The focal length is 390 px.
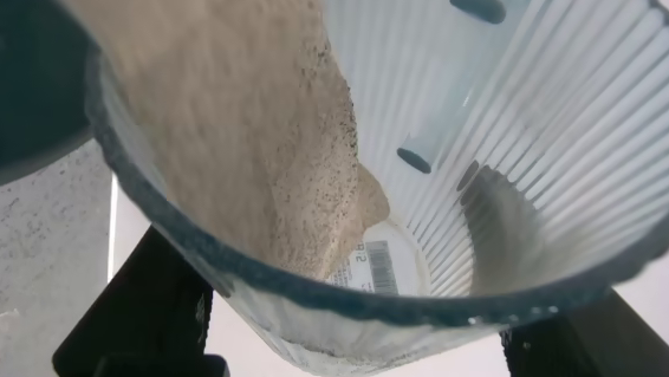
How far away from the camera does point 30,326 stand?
311 mm

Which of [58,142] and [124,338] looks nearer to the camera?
[124,338]

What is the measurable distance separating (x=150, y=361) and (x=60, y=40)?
0.275 ft

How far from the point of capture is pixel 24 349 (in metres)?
0.324

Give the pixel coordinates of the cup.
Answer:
[507, 151]

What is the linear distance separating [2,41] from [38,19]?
1.0cm

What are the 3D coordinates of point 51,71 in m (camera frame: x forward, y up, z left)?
(0.092, 0.030, 0.071)

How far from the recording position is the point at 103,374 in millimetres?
59

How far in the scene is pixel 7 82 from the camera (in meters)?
0.086

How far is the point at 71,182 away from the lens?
25.7 centimetres

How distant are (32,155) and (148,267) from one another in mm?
40

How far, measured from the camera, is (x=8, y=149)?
8.2 centimetres

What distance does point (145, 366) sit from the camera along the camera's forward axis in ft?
0.199

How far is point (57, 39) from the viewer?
0.094 metres

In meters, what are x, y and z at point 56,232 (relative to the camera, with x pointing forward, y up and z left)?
(0.271, -0.032, 0.206)

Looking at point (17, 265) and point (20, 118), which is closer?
point (20, 118)

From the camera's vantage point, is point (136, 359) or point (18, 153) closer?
point (136, 359)
